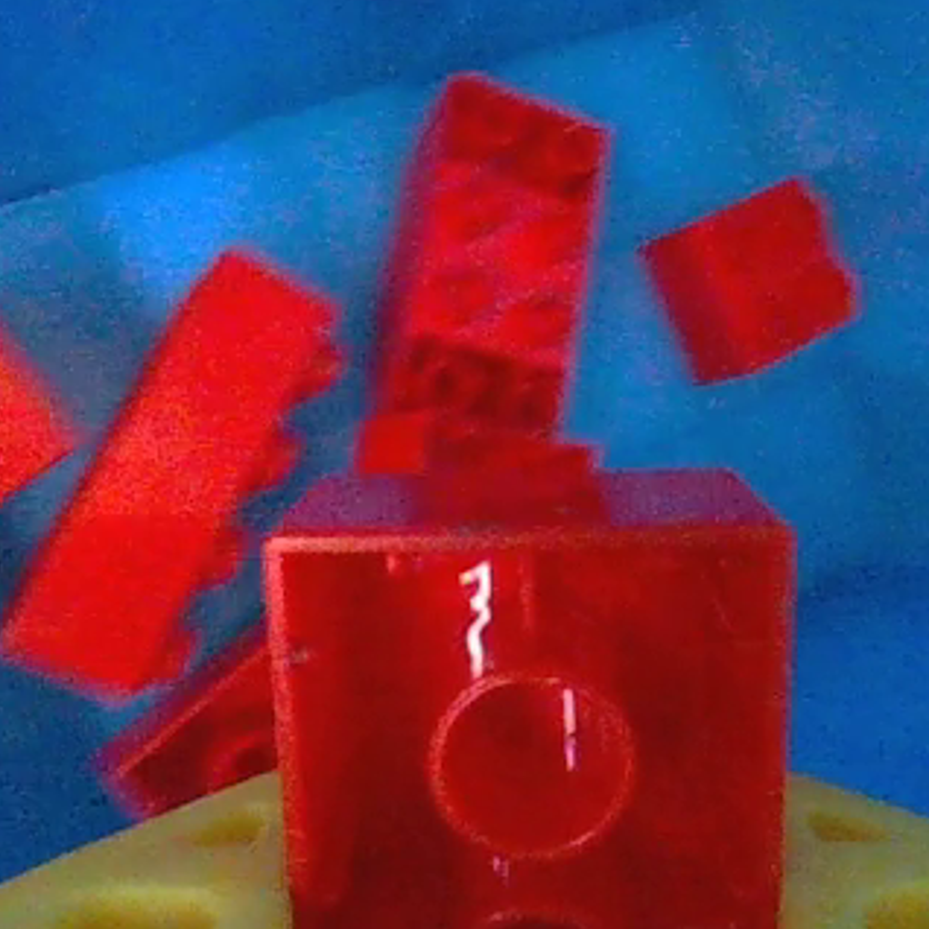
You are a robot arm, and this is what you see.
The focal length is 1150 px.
Suppose the robot spins its wrist half a turn around the camera's viewing axis. Would the loose red legos then appear right or left of the red lego at (533, 720)?
right
A mislabeled point sits on the red lego at (533, 720) although it was supposed to mark the loose red legos. Is the mistake an offset to the right or left?
right
